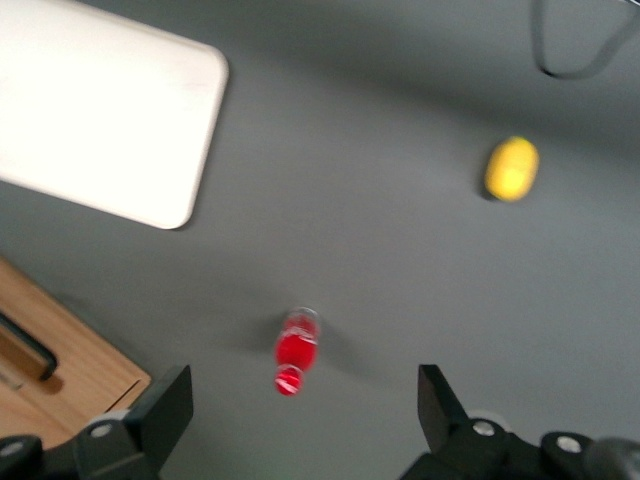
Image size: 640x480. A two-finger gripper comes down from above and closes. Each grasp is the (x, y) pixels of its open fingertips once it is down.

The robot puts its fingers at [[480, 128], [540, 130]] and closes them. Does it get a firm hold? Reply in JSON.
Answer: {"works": false, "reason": "misses"}

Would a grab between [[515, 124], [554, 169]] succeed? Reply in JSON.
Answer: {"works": false, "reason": "slips"}

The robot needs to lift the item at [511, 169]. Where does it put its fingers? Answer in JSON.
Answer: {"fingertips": [[479, 158], [534, 179]]}

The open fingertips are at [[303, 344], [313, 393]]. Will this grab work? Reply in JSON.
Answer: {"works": false, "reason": "slips"}

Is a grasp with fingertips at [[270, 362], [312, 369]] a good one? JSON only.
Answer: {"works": true}

